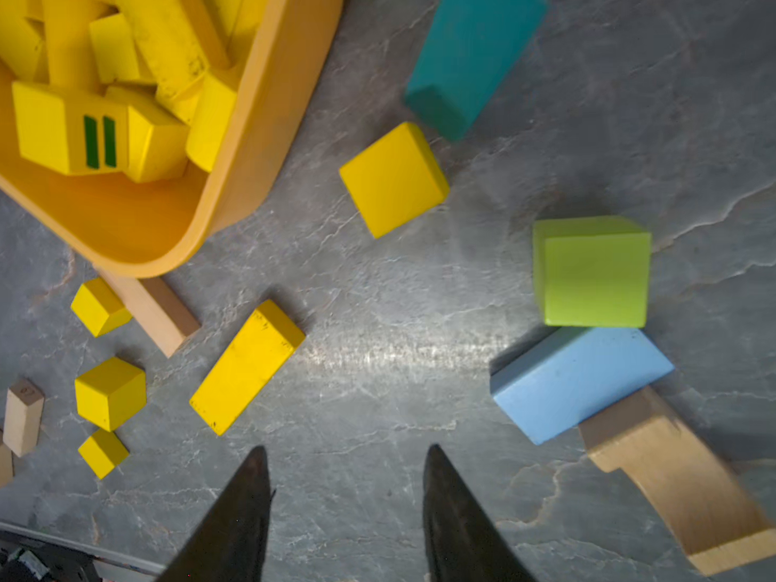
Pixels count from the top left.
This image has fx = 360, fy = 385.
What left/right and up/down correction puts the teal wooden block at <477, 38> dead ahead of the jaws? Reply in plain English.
The alignment correction needed for the teal wooden block at <477, 38> in the gripper's frame is 4.1 centimeters to the right and 9.7 centimeters up.
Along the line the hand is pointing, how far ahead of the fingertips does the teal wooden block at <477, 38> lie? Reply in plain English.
The teal wooden block at <477, 38> lies ahead of the gripper tips, along the gripper axis, by 6.9 centimeters.
